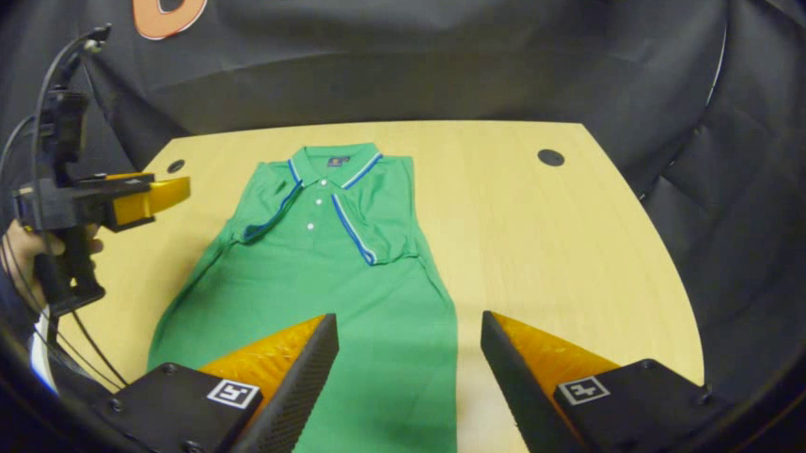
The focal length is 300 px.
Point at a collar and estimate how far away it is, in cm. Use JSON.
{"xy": [313, 168], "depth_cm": 53.9}
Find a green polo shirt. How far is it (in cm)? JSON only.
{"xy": [317, 250], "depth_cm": 39.2}
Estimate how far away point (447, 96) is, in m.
0.621
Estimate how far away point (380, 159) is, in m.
0.561
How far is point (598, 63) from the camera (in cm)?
51.5
